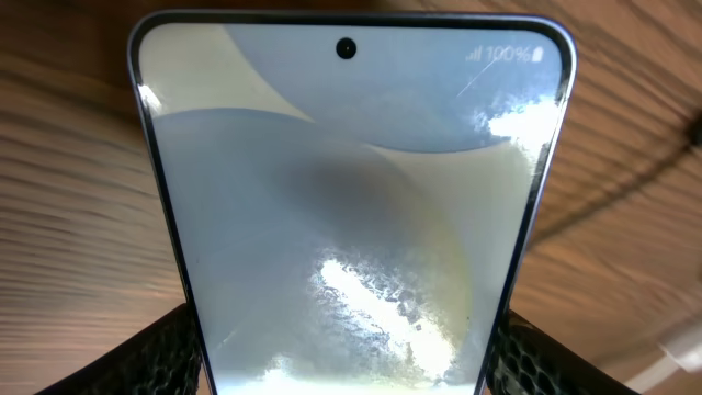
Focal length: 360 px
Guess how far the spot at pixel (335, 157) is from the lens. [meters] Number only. 0.069
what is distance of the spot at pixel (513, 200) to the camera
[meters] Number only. 0.072
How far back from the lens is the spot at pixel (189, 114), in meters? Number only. 0.065
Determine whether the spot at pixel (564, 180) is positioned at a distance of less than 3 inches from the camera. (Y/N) N.
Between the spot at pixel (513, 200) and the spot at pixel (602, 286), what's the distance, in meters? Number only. 0.245
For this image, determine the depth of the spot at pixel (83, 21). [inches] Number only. 3.0
